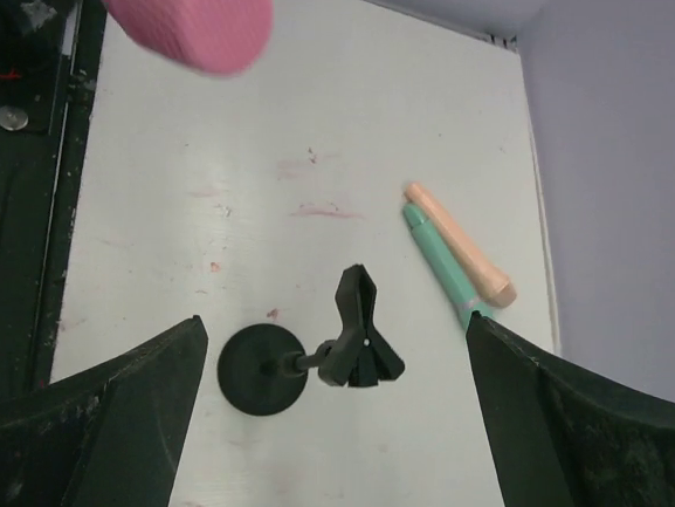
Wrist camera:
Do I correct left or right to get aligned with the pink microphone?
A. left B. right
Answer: A.
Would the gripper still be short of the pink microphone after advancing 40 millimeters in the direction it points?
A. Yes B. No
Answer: A.
